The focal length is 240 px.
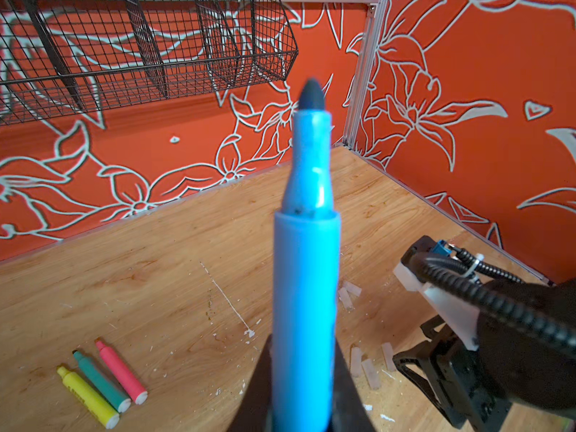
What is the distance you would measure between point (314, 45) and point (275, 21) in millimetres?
134

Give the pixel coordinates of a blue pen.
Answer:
[305,262]

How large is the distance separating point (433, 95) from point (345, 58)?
0.874 feet

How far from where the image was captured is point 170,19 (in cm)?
42.7

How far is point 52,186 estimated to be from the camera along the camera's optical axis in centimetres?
48.1

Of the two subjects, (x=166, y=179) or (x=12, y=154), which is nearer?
(x=12, y=154)

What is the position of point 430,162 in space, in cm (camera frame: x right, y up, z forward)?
(41.1, 14.3, 67.9)

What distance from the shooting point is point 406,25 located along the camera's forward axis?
60.2 cm

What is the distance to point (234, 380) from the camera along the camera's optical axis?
1.176 ft

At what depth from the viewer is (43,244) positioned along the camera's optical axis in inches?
20.57

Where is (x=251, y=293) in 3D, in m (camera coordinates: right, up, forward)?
(-0.066, -0.131, 0.452)

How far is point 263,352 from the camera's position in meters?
0.087

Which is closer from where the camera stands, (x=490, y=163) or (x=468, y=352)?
(x=468, y=352)

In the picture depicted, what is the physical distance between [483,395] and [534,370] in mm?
106

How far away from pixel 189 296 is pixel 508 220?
732 mm

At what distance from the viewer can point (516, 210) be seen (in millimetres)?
549

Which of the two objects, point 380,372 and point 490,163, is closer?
point 380,372

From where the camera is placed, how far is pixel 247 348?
0.388 meters
